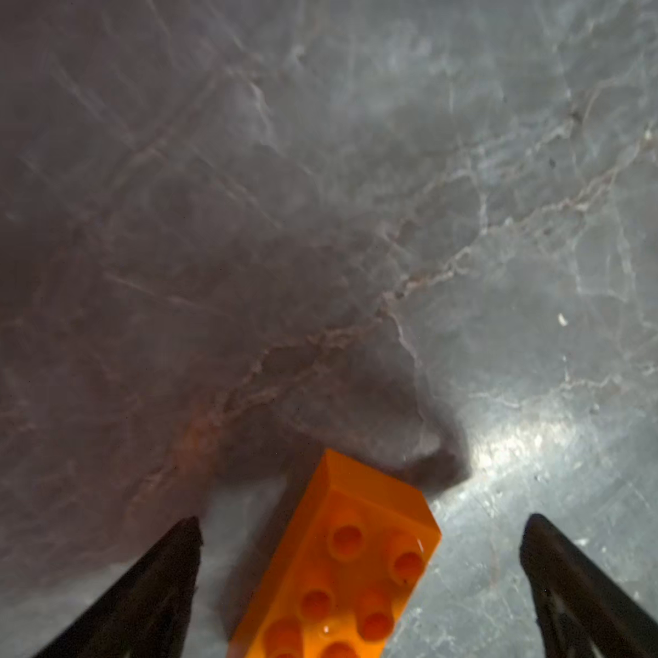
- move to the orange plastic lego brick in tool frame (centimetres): 0.1 right, 0.8 up, 0.5 back
